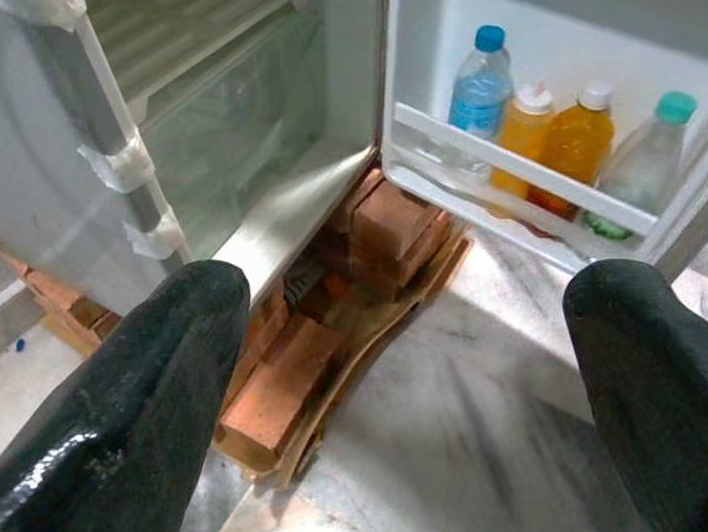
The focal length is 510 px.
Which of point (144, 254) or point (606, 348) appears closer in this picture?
point (606, 348)

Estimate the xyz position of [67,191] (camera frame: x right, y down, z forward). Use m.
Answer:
(-0.230, -0.060, 0.407)

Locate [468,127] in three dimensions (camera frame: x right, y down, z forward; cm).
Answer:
(12.6, -15.1, 54.5)

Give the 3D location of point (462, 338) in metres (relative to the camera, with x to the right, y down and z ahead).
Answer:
(0.190, 0.126, 0.874)

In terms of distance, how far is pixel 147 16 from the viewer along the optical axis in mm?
507

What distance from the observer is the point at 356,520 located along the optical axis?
0.711 metres

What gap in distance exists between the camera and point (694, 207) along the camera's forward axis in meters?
0.430

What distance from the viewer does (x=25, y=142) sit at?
1.230ft

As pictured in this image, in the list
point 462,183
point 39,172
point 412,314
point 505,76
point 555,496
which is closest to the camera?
point 39,172

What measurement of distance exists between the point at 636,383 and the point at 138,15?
22.50 inches

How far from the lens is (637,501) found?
0.079m

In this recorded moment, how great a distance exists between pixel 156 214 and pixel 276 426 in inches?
17.01

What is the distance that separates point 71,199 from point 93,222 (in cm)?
2.5

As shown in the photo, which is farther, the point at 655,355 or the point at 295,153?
the point at 295,153

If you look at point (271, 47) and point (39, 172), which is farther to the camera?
point (271, 47)

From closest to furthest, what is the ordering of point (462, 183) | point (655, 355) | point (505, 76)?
1. point (655, 355)
2. point (505, 76)
3. point (462, 183)

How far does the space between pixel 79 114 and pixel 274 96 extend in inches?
12.95

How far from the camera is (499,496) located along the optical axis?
2.395 feet

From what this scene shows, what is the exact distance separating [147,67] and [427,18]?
29.0cm

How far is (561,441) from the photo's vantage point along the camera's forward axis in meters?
0.776

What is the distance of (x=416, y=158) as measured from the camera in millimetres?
657

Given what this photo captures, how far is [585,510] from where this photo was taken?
2.362 ft

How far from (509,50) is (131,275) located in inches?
17.39
